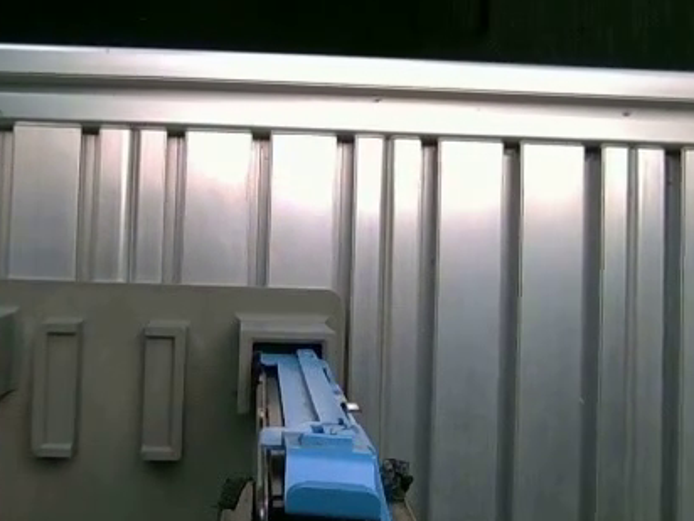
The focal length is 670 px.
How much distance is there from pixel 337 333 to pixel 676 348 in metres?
0.164

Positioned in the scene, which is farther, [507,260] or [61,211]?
[507,260]

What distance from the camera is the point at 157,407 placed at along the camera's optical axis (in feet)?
0.944

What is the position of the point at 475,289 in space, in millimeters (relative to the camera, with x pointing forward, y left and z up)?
(323, -60, -13)

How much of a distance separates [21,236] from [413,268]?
0.597 ft

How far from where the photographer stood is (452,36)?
1133mm

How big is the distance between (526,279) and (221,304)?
0.472 feet

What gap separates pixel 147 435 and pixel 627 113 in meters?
0.269

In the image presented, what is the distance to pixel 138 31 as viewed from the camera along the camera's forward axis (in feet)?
3.468

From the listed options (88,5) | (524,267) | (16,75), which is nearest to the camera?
(16,75)

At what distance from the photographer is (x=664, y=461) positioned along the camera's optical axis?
338mm

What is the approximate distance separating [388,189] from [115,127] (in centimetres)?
13.1

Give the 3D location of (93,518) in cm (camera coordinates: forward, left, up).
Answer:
(29.0, 11.2, -11.4)

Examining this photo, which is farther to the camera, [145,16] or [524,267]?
[145,16]

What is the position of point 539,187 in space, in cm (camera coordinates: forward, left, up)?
(32.7, -9.1, 3.5)

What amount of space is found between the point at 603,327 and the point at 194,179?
8.10 inches

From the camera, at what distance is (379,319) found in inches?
12.46

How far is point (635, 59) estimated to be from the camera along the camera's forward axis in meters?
1.187

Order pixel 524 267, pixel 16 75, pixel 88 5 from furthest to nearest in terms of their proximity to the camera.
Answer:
pixel 88 5 > pixel 524 267 > pixel 16 75

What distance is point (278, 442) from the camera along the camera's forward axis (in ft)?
0.484

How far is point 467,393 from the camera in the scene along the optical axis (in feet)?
1.061

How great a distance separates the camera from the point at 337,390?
0.199 meters
